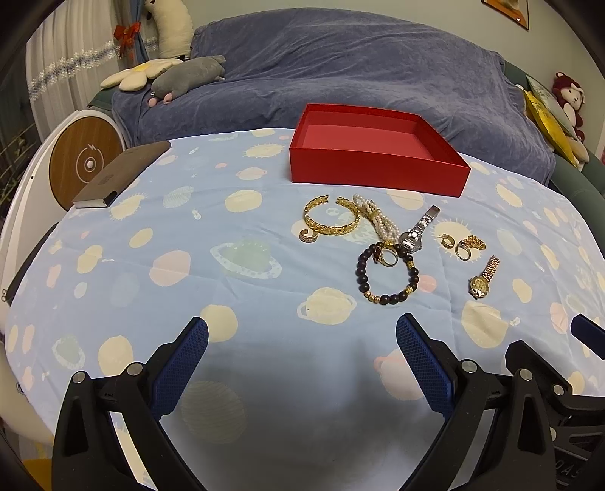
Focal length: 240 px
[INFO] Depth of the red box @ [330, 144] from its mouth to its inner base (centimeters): 5
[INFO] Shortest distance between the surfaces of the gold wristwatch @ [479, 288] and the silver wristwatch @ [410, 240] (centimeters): 6
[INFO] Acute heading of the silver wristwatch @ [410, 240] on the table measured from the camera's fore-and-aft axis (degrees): 53
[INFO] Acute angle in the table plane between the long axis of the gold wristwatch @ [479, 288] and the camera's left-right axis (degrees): 29
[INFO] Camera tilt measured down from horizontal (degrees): 48
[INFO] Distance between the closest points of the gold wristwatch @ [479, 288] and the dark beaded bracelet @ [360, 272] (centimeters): 6
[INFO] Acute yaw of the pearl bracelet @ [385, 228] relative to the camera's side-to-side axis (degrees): 70
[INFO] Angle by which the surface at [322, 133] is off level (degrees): 3
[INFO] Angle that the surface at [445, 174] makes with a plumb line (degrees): 2
